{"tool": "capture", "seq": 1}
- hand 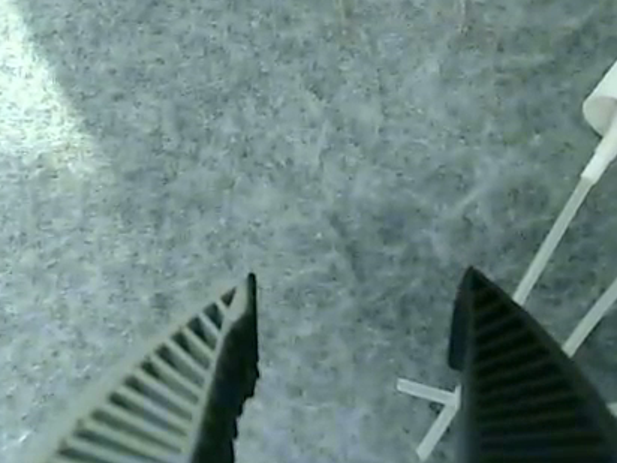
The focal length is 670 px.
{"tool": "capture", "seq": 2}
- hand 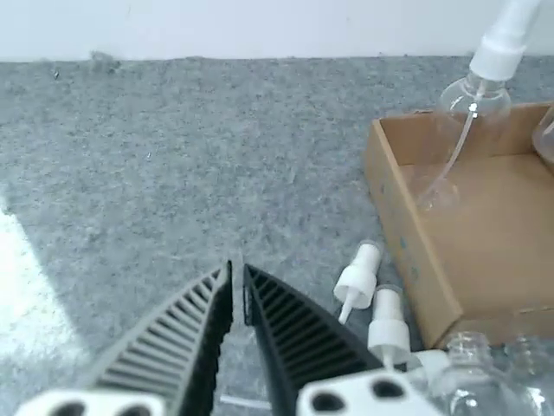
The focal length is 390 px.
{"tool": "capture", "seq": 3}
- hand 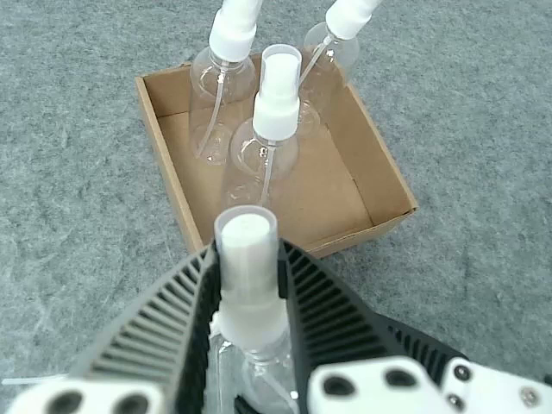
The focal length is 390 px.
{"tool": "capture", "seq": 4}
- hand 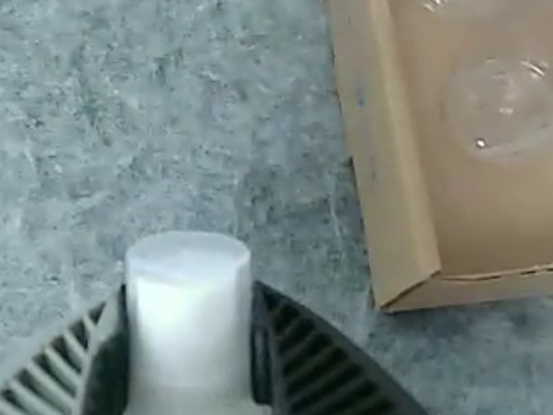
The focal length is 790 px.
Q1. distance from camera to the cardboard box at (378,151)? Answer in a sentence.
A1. The distance between the lens and the cardboard box at (378,151) is 0.219 metres.

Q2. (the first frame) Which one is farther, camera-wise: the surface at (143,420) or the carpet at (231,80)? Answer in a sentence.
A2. Out of the surface at (143,420) and the carpet at (231,80), the one further from the camera is the carpet at (231,80).

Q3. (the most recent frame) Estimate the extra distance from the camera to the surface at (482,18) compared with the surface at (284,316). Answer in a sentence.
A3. The depth of the surface at (482,18) exceeds that of the surface at (284,316) by 0.148 metres.

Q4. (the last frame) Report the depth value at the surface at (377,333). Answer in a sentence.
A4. Along the camera's viewing axis, the surface at (377,333) is 0.233 metres out.

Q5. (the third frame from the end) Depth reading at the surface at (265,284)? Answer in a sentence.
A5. The surface at (265,284) has a depth from the camera of 0.116 metres.

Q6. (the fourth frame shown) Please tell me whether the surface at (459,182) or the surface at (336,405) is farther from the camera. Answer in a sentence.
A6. Out of the surface at (459,182) and the surface at (336,405), the one further from the camera is the surface at (459,182).

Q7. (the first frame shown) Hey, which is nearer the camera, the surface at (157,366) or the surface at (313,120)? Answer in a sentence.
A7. Between the surface at (157,366) and the surface at (313,120), the lens is nearest to the surface at (157,366).

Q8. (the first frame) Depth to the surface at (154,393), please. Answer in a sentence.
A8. In camera coordinates, the surface at (154,393) has a depth of 0.098 metres.

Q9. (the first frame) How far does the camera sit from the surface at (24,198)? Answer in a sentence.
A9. Measured from the camera, the surface at (24,198) is 0.182 metres away.

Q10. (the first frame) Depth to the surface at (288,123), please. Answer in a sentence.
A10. Seen from the camera, the surface at (288,123) lies at a depth of 0.182 metres.

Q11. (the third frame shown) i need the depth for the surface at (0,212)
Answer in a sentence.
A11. The surface at (0,212) has a depth from the camera of 0.249 metres.

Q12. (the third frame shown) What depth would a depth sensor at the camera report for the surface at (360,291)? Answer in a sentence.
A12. Relative to the camera, the surface at (360,291) sits at a depth of 0.271 metres.

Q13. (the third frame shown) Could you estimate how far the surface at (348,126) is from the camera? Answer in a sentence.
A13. The surface at (348,126) sits 0.299 metres from the camera.

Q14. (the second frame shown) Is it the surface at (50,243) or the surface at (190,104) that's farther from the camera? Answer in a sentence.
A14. Comparing the surface at (190,104) and the surface at (50,243), the more distant object is the surface at (190,104).

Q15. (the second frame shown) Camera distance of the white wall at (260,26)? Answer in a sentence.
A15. The camera sees the white wall at (260,26) at a depth of 0.399 metres.

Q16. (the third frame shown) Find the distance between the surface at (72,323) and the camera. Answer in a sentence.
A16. The surface at (72,323) has a depth from the camera of 0.230 metres.

